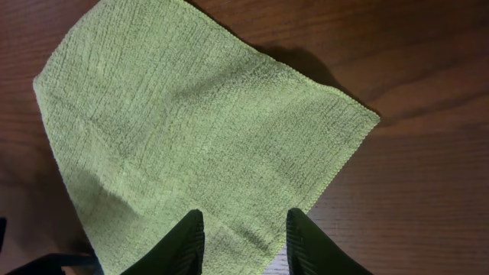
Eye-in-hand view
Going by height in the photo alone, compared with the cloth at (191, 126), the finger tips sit lower.
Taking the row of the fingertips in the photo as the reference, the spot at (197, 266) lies below it.
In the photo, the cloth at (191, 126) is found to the left of the gripper.
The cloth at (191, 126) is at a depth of 0.22 m.
